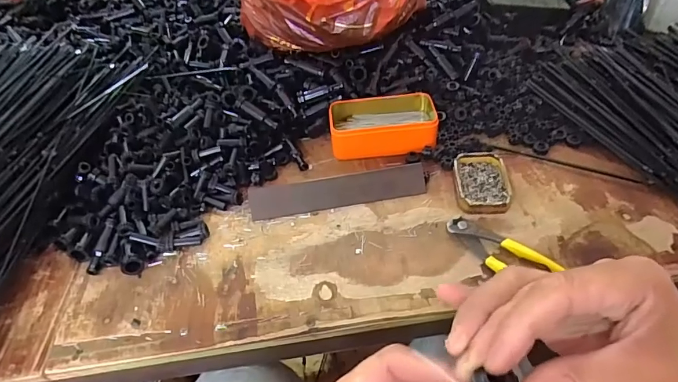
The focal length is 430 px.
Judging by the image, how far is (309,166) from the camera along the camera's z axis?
0.581 meters

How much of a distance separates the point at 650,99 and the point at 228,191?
1.796 ft

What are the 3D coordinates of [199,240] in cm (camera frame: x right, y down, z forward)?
(-16.3, 5.7, 50.1)

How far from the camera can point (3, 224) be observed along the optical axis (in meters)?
0.463

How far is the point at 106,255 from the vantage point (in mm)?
485

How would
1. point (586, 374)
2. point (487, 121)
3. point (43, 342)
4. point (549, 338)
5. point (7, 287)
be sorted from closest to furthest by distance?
point (586, 374) → point (549, 338) → point (43, 342) → point (7, 287) → point (487, 121)

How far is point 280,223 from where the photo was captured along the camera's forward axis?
1.700 feet

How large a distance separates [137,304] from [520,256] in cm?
40.9

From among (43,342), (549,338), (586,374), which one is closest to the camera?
(586,374)

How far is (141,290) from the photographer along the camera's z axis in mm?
465

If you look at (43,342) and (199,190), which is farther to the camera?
(199,190)

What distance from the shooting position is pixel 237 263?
48.3 cm

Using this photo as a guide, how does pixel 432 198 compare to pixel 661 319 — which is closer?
pixel 661 319

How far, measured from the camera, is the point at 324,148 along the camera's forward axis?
613 millimetres

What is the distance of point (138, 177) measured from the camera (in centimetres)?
53.4

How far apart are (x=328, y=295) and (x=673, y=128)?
0.450m

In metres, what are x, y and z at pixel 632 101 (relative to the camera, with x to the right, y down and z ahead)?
(0.374, -0.113, 0.547)

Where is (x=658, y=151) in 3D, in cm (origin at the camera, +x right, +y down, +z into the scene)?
(37.4, -4.6, 50.3)

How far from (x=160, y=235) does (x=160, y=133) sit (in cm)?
15.8

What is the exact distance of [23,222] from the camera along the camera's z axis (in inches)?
18.75

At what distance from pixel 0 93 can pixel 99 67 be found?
0.421 feet

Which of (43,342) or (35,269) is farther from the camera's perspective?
(35,269)

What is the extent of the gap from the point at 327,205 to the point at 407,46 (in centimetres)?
30.0
